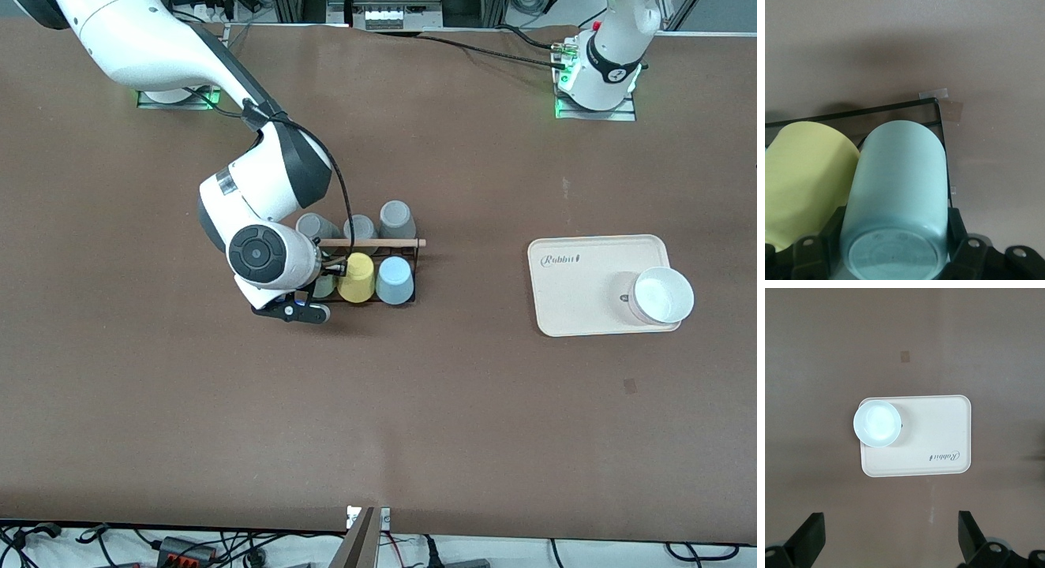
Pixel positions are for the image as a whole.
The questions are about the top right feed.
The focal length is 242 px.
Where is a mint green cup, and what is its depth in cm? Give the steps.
Pixel: (895, 186)
Edges: (848, 200), (948, 200)
Size in pixels = 948 - 848 = 100 px
True size: about 5.8 cm
Depth = focal length * true size / size in pixels = 242 * 5.8 / 100 = 14.0 cm
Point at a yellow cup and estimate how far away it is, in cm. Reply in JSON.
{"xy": [789, 186], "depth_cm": 14.2}
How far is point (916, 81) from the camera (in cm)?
25.3
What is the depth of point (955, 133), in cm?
27.9
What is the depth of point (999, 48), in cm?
23.7
